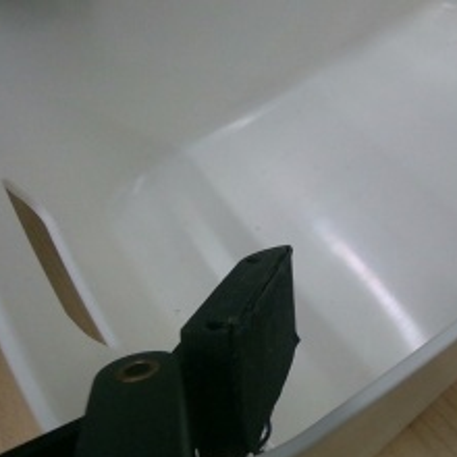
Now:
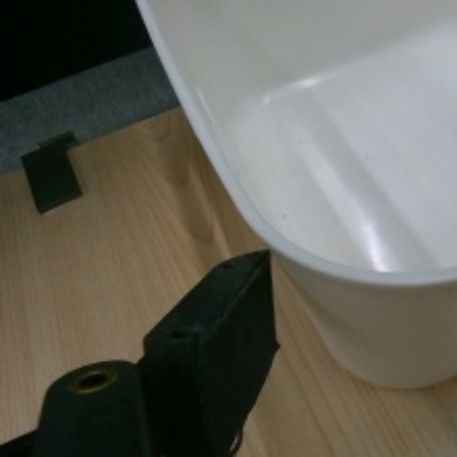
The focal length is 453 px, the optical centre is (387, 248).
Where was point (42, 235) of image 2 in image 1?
out of view
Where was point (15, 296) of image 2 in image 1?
out of view
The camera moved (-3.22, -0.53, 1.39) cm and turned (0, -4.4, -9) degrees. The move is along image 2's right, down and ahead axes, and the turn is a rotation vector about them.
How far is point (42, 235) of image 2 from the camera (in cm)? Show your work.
In image 1: out of view, so can't triangulate
Estimated depth ≈ 21.2 cm
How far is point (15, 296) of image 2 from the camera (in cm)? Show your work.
In image 1: out of view, so can't triangulate
Estimated depth ≈ 19.5 cm
